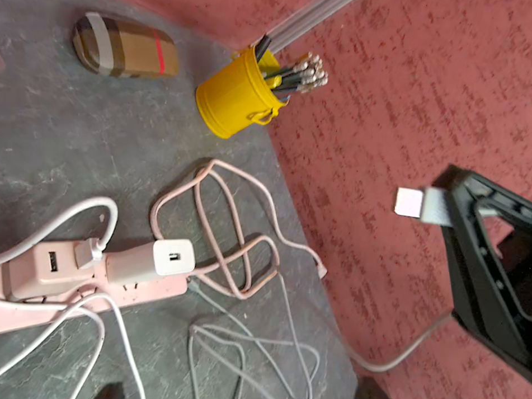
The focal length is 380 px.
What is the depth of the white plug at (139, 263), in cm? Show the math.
Actual size ~ 7.3 cm
Edges: (106, 270), (193, 252)
Size in pixels = sqrt((193 - 106)**2 + (270 - 252)**2) = 89 px
Depth = focal length * actual size / size in pixels = 380 * 7.3 / 89 = 31.2 cm
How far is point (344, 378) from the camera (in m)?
0.67
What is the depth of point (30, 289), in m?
0.24
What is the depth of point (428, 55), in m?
0.69
